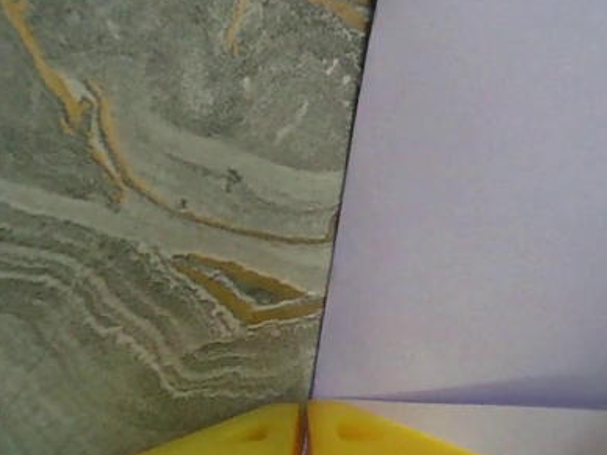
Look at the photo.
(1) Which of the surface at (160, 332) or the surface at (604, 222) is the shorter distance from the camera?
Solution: The surface at (160, 332).
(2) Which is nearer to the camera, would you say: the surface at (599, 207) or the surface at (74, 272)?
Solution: The surface at (74, 272).
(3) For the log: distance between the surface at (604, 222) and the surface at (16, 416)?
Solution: Approximately 0.087 m.
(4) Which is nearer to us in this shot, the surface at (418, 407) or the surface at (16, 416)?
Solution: The surface at (16, 416).
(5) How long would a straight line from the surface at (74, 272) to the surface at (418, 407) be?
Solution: Approximately 0.059 m.
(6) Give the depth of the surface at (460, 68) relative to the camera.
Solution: Approximately 0.085 m.
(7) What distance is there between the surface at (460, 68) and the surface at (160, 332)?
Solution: Approximately 0.053 m.
